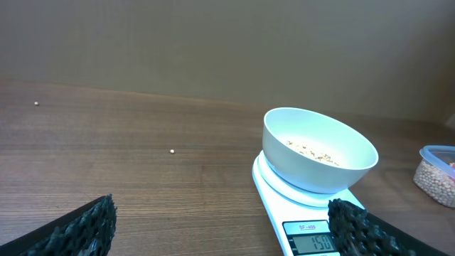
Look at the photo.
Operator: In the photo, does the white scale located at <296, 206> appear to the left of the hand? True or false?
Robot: false
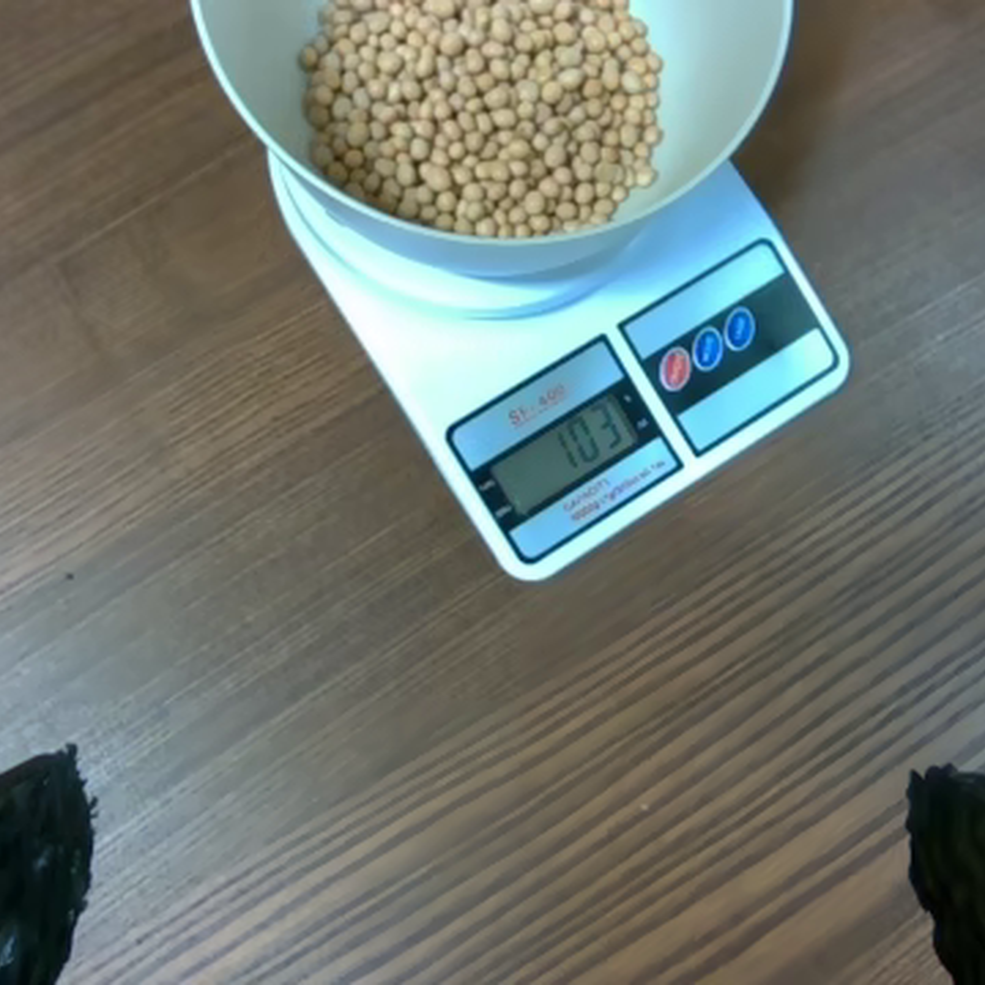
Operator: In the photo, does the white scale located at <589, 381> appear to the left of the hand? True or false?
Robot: false
